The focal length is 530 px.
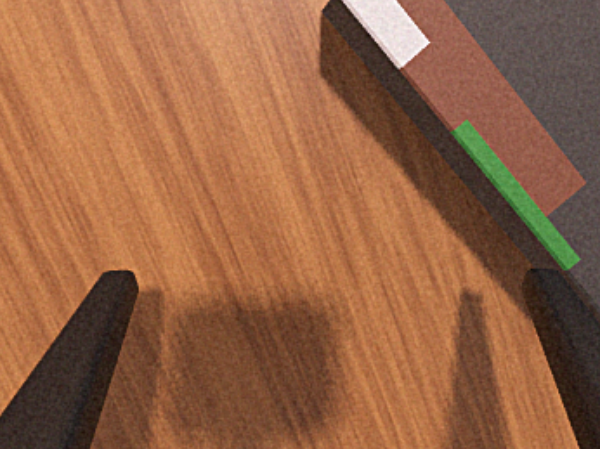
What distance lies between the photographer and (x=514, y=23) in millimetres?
109

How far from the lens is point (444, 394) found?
0.581 ft

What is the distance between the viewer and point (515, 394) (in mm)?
178

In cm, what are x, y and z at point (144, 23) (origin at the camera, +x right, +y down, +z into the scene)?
(-4.3, -5.6, 14.1)

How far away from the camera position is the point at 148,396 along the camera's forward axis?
0.565ft

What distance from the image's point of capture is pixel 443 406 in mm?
178

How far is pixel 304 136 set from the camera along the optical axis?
15.2 cm

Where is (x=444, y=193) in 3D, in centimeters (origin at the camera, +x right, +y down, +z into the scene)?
(4.3, -1.0, 15.8)

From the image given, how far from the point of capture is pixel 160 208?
0.156 meters

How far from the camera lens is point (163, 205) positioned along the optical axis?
0.510 feet

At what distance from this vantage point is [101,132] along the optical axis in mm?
149
